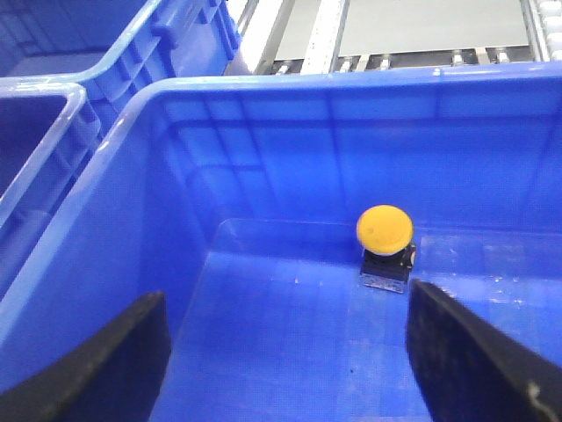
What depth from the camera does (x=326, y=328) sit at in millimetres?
334

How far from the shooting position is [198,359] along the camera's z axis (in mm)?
337

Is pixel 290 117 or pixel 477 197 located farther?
pixel 477 197

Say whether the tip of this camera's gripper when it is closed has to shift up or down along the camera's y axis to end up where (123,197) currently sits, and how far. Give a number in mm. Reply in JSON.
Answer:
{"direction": "up", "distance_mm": 35}

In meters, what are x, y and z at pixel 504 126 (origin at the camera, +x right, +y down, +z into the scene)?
(0.136, -0.047, 0.268)

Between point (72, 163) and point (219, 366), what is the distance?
0.19 m

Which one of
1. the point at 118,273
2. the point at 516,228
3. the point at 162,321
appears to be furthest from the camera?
the point at 516,228

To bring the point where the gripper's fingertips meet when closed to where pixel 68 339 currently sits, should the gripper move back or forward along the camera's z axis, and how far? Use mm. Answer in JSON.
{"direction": "forward", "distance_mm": 127}

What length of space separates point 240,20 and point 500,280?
522 millimetres

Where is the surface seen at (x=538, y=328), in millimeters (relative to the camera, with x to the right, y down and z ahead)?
(177, 88, 301)

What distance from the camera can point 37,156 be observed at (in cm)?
28.3

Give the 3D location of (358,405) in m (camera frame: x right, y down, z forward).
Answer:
(0.050, 0.137, 0.292)

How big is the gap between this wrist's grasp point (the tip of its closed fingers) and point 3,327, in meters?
0.17

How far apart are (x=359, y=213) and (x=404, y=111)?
0.389 ft

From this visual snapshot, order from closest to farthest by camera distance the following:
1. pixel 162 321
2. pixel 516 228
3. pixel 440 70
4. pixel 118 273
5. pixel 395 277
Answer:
1. pixel 162 321
2. pixel 440 70
3. pixel 118 273
4. pixel 395 277
5. pixel 516 228

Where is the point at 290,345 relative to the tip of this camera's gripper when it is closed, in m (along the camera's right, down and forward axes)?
(0.004, 0.078, 0.213)

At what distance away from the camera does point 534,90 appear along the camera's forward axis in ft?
0.81

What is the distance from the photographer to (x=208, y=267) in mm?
391

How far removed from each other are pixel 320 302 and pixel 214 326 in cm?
8.8

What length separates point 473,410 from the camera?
0.08 metres

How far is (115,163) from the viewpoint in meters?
0.28

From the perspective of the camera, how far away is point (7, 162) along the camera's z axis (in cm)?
42.4

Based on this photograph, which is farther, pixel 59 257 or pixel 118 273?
pixel 118 273

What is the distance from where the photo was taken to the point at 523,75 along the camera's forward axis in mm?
242

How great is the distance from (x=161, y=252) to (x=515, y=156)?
10.21 inches

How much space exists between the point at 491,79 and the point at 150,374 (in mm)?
234
